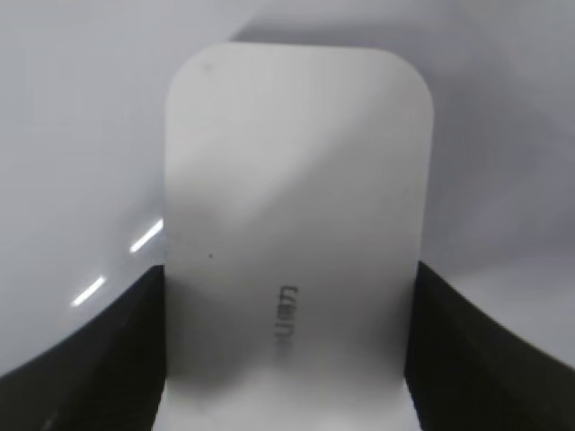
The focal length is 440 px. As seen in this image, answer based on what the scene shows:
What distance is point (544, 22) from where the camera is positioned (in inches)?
5.08

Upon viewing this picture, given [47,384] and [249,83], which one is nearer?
[47,384]

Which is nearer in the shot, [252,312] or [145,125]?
[252,312]

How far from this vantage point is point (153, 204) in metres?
0.15

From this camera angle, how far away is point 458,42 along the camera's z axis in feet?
0.43

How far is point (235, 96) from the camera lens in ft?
0.32

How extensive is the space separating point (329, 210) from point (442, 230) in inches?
2.39

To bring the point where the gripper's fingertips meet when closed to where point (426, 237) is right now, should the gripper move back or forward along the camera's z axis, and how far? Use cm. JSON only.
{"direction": "forward", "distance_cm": 2.4}

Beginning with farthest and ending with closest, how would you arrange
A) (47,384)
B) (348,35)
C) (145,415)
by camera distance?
(348,35)
(145,415)
(47,384)

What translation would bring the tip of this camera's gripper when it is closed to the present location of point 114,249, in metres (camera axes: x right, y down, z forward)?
(-0.058, -0.008, 0.030)

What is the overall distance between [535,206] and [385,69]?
0.08 m

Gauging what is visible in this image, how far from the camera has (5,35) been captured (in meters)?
0.14

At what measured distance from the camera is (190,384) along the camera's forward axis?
109mm

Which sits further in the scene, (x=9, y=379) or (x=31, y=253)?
(x=31, y=253)

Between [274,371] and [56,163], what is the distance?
98 mm

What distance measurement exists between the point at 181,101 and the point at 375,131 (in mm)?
44

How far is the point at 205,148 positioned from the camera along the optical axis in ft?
0.32

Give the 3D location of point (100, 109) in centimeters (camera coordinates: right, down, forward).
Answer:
(-6.0, -2.8, 14.0)

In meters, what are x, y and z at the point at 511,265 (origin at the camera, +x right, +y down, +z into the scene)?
(0.073, 0.022, 0.146)

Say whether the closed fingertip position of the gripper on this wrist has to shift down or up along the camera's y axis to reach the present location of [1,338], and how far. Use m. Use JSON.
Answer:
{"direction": "down", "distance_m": 0.025}

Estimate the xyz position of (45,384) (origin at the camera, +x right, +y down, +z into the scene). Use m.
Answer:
(-0.037, 0.028, 0.067)

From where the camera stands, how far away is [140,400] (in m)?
0.09

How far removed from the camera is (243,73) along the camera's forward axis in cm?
9.7

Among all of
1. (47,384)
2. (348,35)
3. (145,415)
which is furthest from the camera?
(348,35)

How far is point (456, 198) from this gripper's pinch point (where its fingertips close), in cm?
6.4

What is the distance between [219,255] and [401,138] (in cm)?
4.9

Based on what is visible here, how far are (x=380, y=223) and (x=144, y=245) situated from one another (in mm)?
86
